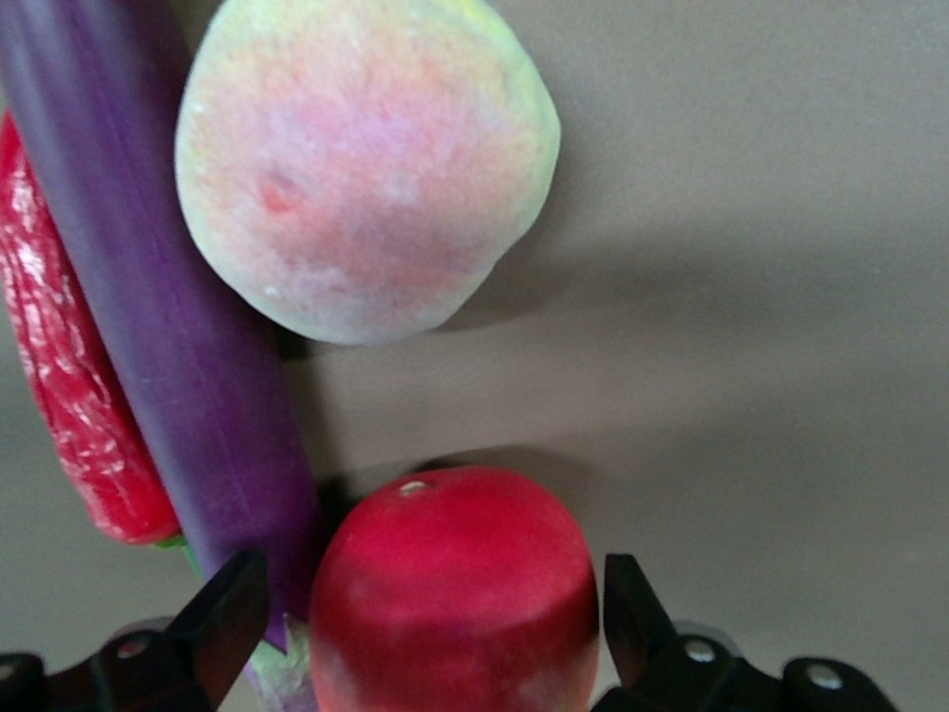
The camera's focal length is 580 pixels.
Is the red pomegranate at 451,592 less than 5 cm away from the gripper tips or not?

yes

